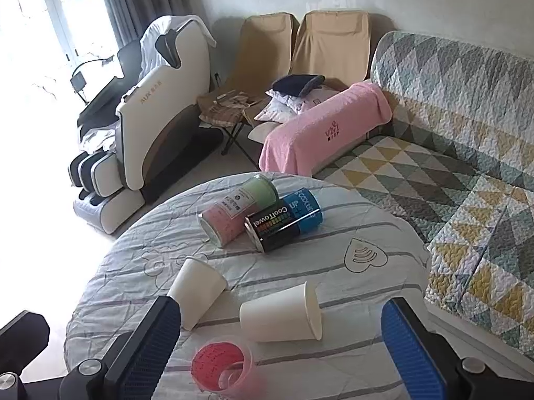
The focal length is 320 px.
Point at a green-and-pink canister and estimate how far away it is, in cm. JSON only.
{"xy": [222, 220], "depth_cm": 50.0}
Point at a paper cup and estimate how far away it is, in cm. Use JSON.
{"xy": [286, 314], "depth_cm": 34.6}
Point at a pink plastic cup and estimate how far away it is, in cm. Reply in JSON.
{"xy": [222, 364], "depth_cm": 35.5}
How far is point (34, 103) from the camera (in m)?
1.97
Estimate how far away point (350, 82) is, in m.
1.50
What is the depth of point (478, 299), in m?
0.72
